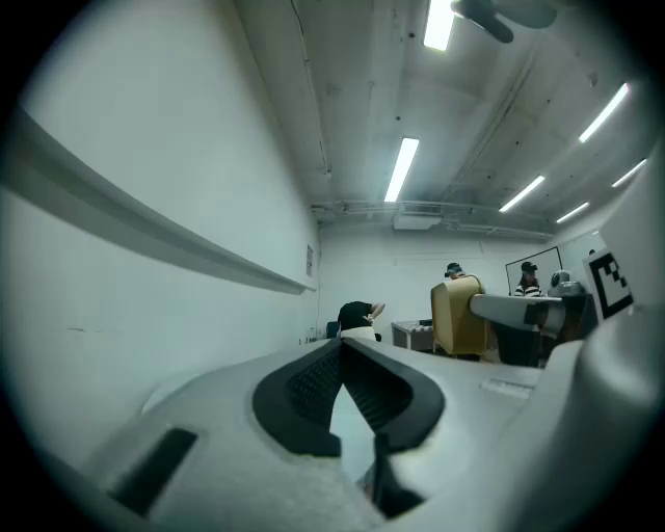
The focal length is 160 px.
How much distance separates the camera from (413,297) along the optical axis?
12.022ft

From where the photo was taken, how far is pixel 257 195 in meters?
1.31

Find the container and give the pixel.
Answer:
(458, 316)

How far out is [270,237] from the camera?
5.217 ft

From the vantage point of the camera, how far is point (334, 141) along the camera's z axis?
74.12 inches

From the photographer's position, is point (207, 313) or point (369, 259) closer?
point (207, 313)

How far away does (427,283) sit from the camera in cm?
369.8

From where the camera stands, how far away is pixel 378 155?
6.895 feet

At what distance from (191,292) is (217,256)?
0.35 meters

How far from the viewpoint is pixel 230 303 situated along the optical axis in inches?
45.39

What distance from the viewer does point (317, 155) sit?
2.06 m

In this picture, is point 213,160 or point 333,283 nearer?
point 213,160

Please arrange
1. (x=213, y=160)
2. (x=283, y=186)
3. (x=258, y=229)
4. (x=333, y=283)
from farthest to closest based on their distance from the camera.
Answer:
(x=333, y=283) > (x=283, y=186) > (x=258, y=229) > (x=213, y=160)

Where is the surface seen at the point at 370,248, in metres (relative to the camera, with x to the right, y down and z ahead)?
(0.938, -0.389, 4.060)

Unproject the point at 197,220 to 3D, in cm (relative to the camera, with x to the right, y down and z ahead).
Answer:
(-76.9, -24.1, 70.0)

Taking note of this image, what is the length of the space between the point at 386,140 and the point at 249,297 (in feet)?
8.69

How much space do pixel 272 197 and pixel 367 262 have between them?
9.533 ft

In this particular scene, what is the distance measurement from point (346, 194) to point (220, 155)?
8.528 ft
